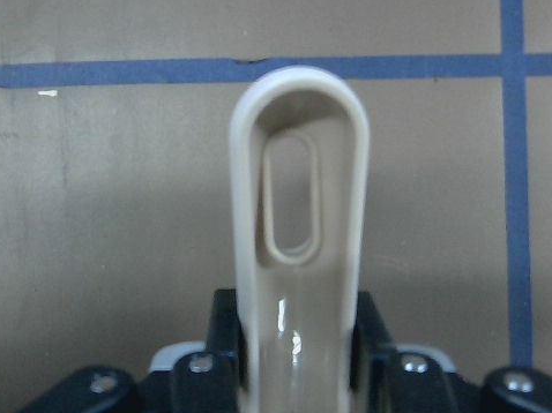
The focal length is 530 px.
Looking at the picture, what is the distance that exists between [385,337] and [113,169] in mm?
137

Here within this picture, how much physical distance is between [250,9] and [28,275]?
0.144 metres

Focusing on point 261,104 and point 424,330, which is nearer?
point 261,104

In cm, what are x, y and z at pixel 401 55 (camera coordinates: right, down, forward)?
(5.2, -6.3, 22.6)

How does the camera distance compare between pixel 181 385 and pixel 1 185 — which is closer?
pixel 181 385

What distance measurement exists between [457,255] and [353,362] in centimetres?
10.2

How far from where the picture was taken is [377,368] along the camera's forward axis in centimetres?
12.1

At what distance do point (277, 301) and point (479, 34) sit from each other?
0.487 feet

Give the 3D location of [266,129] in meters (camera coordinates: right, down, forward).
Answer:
(-0.003, -0.021, 0.143)

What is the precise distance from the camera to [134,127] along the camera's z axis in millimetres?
220

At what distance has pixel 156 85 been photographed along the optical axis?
221 mm

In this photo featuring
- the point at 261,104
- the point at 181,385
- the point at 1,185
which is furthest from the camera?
the point at 1,185

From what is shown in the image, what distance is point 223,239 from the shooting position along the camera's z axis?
22.0cm

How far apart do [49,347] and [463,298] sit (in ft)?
0.566

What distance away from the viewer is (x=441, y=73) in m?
0.227

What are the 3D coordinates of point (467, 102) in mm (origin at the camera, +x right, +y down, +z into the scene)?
(80, -44, 227)

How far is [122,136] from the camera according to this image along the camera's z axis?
0.219 m

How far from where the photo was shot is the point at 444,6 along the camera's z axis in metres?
0.227

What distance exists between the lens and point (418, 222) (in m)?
0.225

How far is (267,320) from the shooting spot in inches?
6.31

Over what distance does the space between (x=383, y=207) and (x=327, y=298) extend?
0.076 meters

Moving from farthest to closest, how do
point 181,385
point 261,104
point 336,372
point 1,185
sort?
point 1,185 → point 336,372 → point 261,104 → point 181,385

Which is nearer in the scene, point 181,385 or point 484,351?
point 181,385
